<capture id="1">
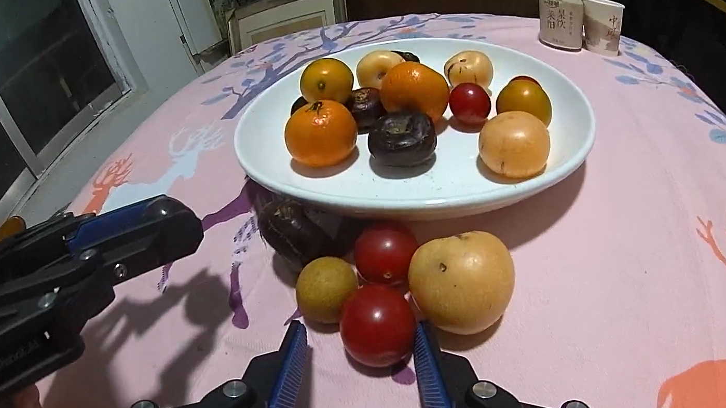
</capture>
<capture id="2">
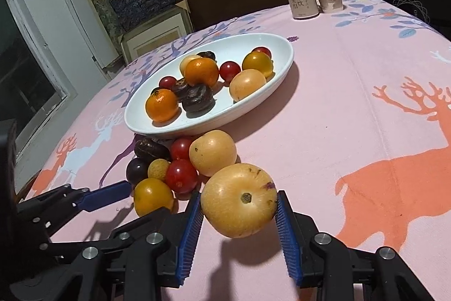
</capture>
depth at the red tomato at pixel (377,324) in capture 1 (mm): 111
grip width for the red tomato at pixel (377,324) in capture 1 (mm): 28
